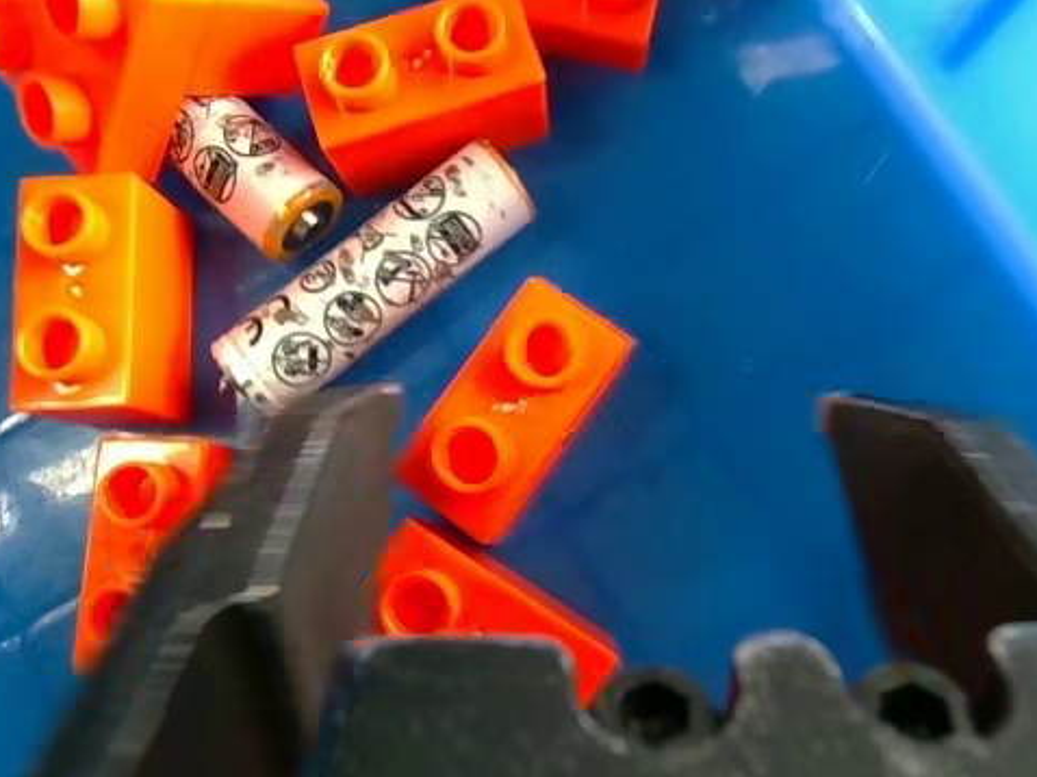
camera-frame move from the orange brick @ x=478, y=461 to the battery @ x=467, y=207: 2 mm left, 35 mm up and 8 mm forward
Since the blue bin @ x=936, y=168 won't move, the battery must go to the right in the image to meet it.
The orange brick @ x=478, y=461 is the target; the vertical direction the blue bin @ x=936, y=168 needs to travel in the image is down.
